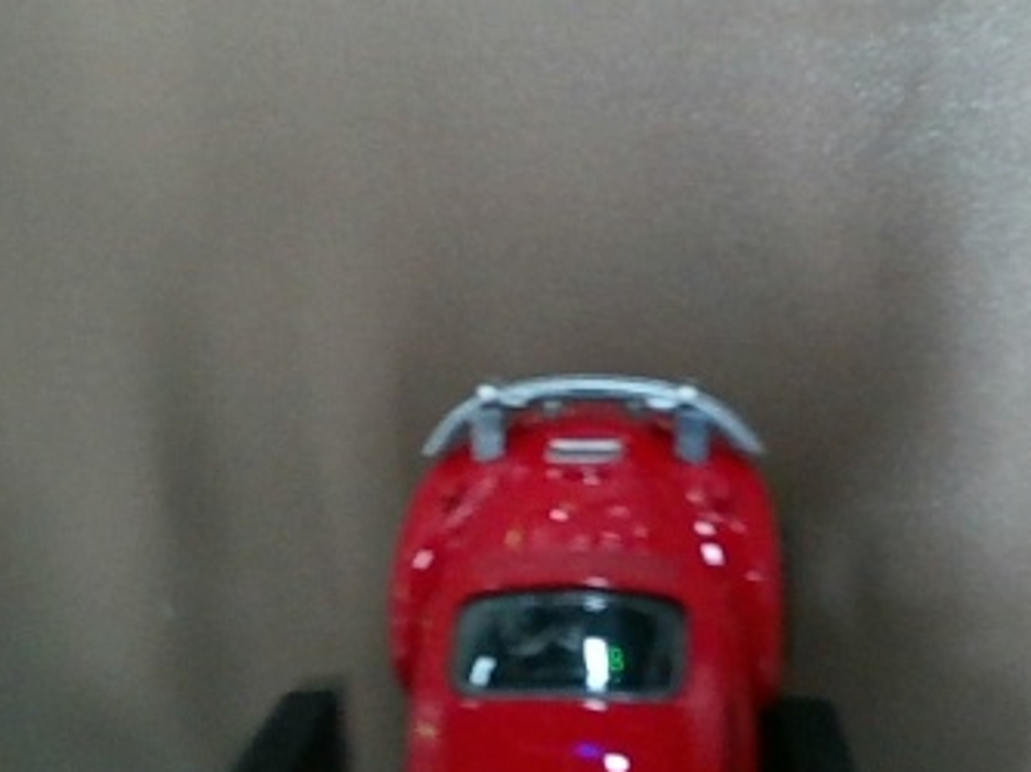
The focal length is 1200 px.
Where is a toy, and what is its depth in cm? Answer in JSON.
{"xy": [588, 575], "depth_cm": 12.5}
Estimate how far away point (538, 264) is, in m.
0.152
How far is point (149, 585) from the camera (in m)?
0.160
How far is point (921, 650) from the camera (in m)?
0.155
